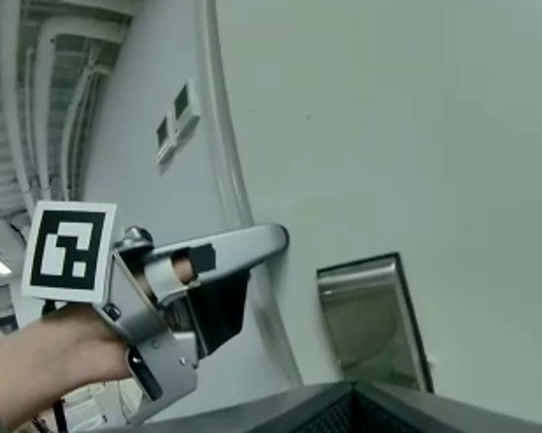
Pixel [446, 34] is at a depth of 4.9 inches.
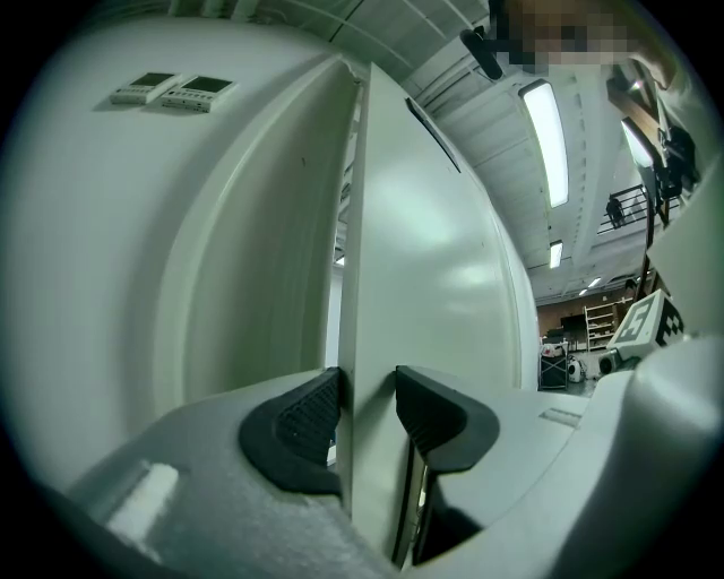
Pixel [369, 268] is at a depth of 4.1 inches.
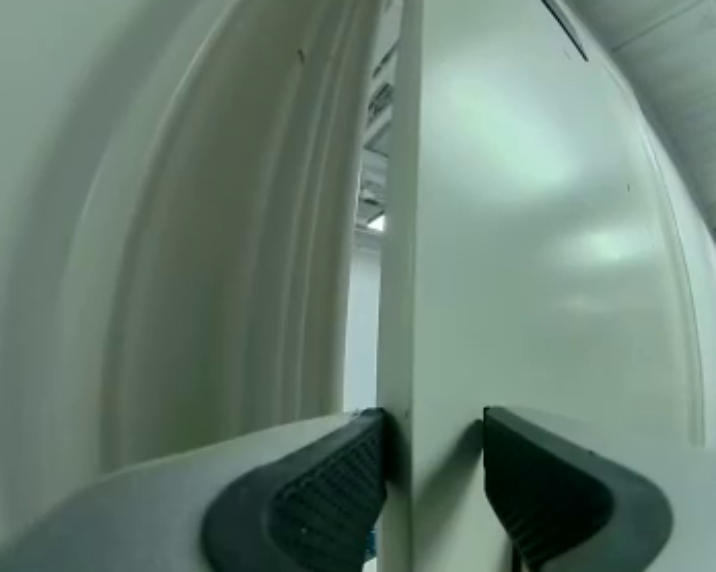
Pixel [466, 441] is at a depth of 3.9 inches.
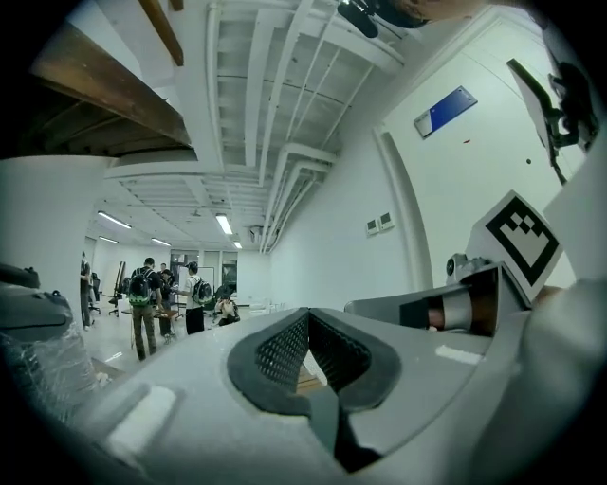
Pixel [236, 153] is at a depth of 52.9 inches.
